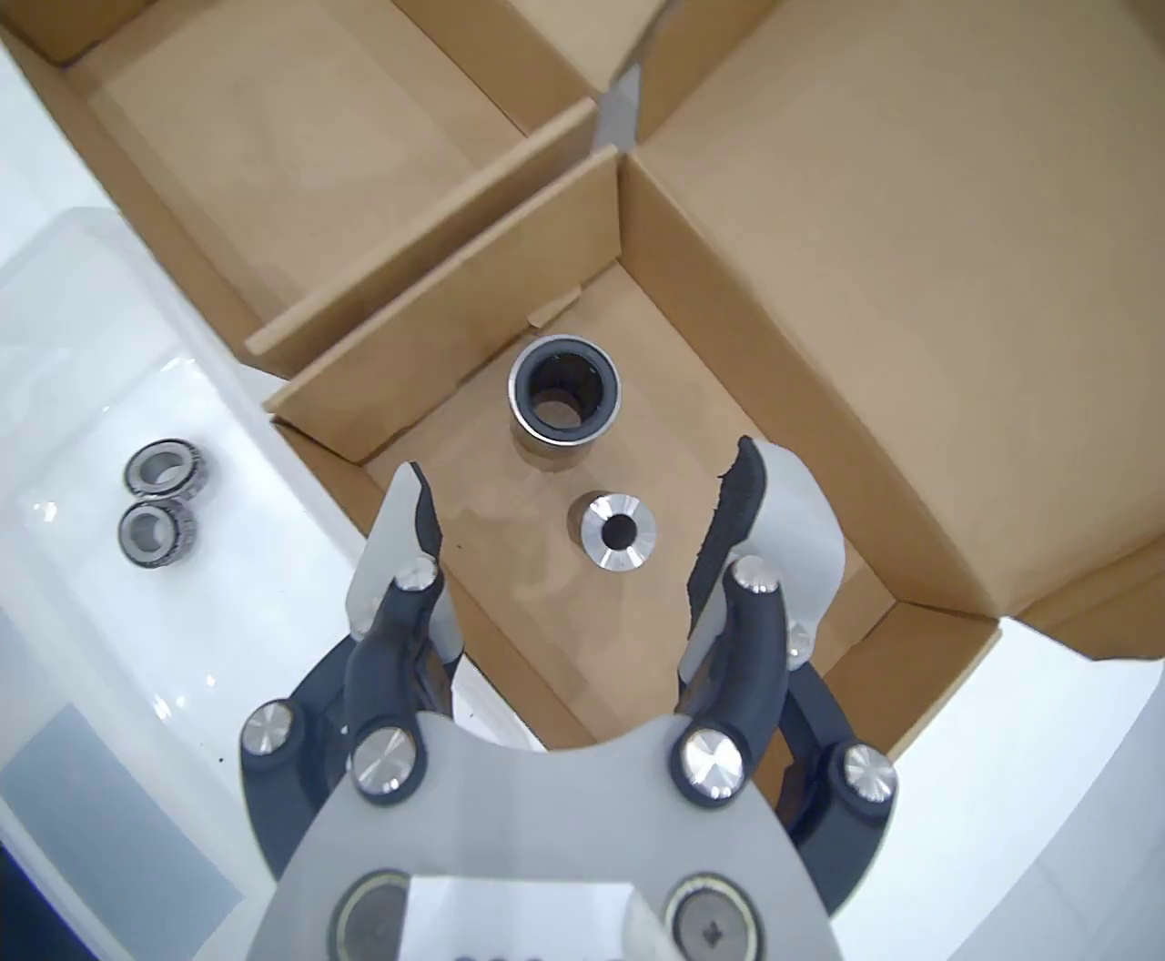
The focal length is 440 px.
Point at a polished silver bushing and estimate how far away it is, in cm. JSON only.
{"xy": [595, 544], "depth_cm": 20.7}
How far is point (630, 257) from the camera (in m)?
0.250
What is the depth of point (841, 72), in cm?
16.0
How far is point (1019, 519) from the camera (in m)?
0.190
